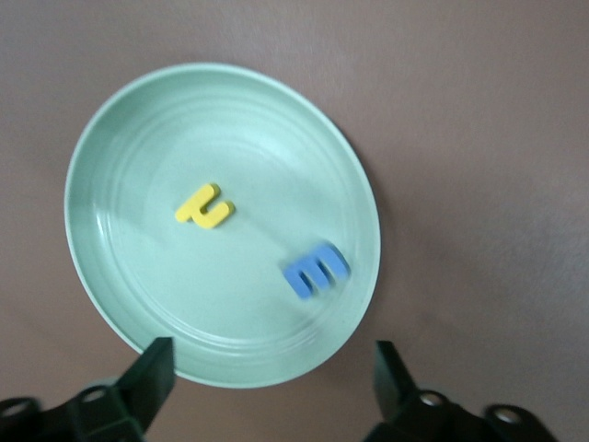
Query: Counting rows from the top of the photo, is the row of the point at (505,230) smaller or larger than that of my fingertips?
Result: The row number is smaller for the point at (505,230).
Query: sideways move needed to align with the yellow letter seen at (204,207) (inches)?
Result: 1.9 in left or so.
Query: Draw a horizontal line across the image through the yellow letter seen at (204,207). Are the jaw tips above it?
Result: No.
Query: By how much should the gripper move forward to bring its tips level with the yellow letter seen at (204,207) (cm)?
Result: About 7.1 cm.
